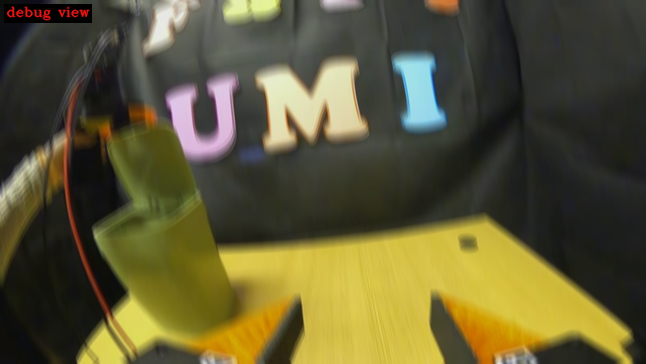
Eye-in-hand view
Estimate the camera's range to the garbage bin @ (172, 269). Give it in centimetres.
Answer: Looks like 35.8cm.
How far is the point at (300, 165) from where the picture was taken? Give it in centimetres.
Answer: Looks like 87.2cm.
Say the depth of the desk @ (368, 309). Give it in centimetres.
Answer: 47.2cm.
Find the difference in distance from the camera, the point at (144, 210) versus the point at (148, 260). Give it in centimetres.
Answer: by 14.7cm
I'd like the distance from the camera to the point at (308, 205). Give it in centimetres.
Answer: It's 89.5cm away.
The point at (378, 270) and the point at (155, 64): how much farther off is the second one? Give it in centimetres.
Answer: Around 17.2cm, I think.
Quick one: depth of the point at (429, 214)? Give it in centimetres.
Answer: Estimated at 89.1cm.
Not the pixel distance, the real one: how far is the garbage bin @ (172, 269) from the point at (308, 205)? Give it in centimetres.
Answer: About 57.7cm.
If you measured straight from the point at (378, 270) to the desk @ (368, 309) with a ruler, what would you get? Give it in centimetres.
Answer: Roughly 15.4cm.
